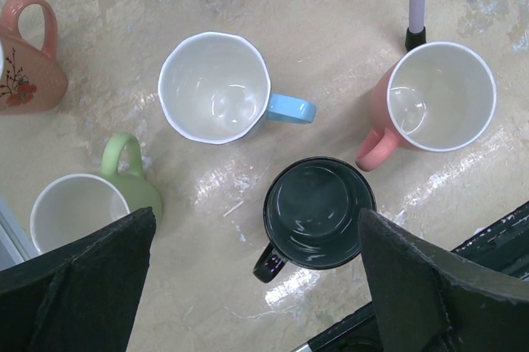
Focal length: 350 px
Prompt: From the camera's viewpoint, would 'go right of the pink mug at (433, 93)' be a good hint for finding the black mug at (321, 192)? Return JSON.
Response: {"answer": "no"}

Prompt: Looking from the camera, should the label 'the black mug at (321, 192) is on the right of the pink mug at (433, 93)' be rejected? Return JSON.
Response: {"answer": "yes"}

